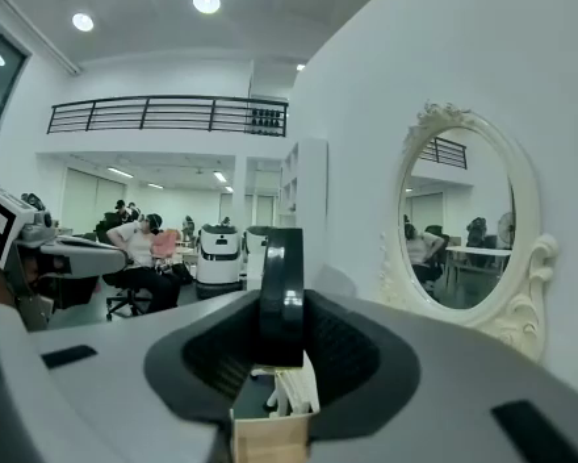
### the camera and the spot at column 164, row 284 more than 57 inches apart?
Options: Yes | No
Yes

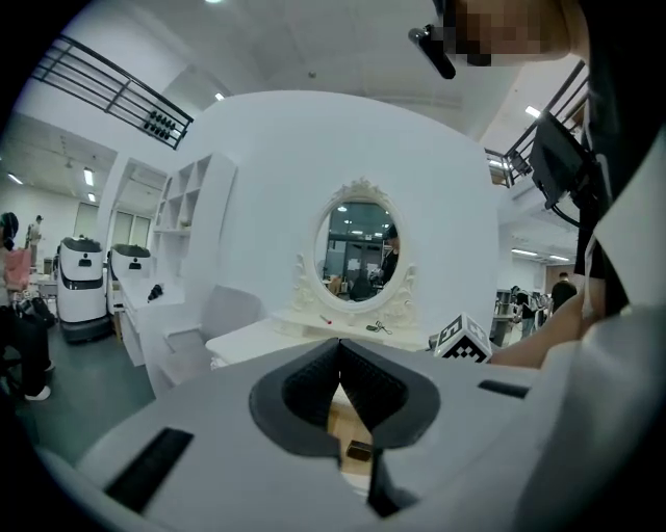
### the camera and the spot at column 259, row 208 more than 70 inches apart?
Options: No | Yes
No

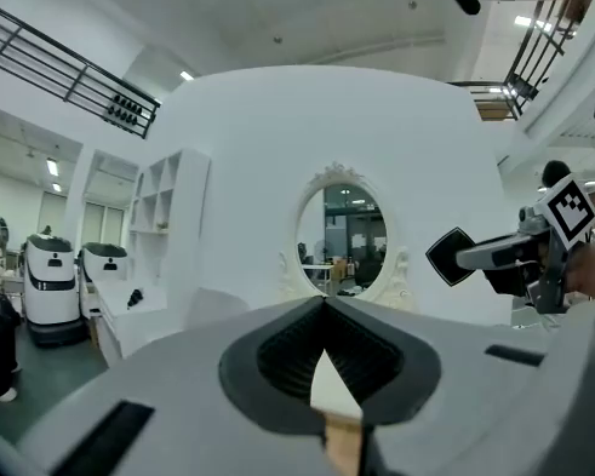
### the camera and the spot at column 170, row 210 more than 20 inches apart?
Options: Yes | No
Yes

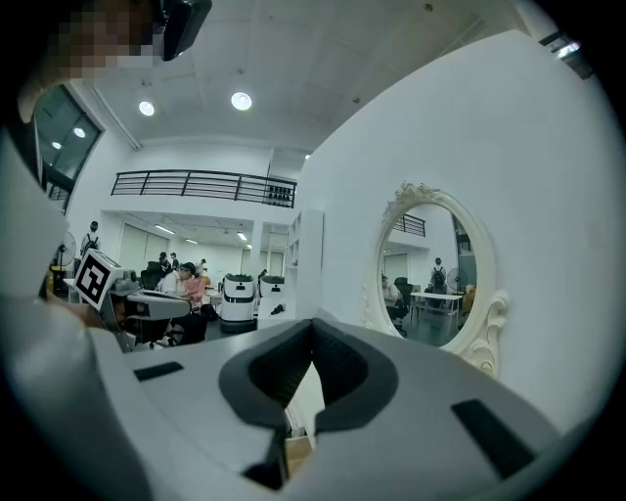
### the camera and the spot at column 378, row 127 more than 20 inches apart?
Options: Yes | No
Yes

